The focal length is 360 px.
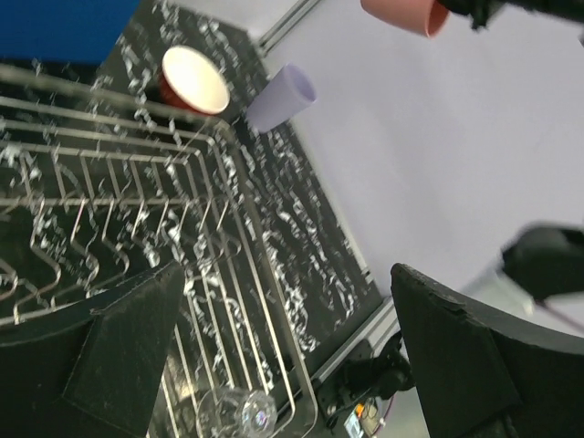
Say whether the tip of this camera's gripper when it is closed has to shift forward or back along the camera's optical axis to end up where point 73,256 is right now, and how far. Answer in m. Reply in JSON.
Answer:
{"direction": "forward", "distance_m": 0.233}

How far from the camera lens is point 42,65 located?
441 mm

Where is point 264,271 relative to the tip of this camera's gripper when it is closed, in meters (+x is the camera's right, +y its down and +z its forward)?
(-0.046, 0.061, 0.435)

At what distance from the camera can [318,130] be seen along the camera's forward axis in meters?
0.907

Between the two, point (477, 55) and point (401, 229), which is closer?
point (477, 55)

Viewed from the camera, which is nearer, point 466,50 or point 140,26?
point 140,26

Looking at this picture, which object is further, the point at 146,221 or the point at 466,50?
the point at 466,50

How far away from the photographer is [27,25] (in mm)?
388

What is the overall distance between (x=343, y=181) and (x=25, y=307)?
70.5 cm

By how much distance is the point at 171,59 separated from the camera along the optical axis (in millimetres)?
531

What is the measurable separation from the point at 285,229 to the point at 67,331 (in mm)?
597

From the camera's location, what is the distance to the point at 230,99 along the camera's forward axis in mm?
700

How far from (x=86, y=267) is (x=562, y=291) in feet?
1.701

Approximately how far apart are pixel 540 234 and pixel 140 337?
429 millimetres

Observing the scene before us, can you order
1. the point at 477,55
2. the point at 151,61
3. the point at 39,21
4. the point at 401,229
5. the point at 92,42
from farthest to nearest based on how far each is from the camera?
the point at 401,229, the point at 477,55, the point at 151,61, the point at 92,42, the point at 39,21

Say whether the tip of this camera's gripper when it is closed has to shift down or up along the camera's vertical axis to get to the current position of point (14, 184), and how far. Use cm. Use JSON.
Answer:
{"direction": "up", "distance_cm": 5.9}

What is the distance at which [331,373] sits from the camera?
59.4 centimetres

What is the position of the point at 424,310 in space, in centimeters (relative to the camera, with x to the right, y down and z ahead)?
(4.2, 2.8, 11.4)

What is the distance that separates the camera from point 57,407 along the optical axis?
68 mm

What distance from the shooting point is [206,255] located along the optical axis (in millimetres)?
513

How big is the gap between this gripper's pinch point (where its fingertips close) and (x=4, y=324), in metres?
0.316

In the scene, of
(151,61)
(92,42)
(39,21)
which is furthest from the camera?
(151,61)

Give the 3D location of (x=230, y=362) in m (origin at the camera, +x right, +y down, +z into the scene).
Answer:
(-0.084, 0.187, 0.472)

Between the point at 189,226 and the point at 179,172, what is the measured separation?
0.089 metres

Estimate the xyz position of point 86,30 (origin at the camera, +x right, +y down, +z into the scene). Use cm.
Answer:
(-25.6, -23.7, 43.5)

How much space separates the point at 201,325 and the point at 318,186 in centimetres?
44.9

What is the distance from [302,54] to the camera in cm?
88.9
